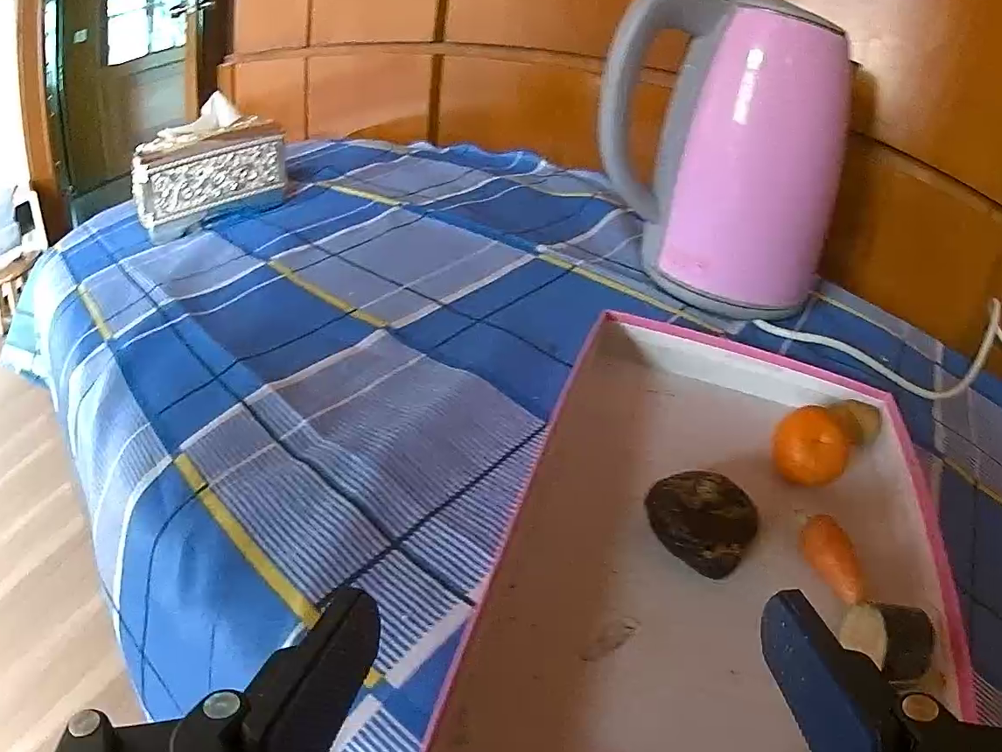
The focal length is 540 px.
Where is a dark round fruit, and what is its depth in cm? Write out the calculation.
Location: (701, 520)
Edge pixels: (654, 483), (748, 551)
Span in pixels = √((748 − 654)² + (551 − 483)²) = 116 px
Real span ≈ 4.8 cm
Distance = focal length × real span ÷ span in pixels = 540 × 4.8 ÷ 116 = 22.3 cm
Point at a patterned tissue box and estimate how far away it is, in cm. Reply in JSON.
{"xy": [211, 175], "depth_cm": 41.0}
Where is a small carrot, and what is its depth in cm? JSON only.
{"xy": [831, 554], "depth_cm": 21.1}
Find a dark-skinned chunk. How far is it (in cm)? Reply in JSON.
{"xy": [893, 635], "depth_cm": 16.0}
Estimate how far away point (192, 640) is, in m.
0.176
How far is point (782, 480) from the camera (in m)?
0.263
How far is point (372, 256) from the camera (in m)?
0.404
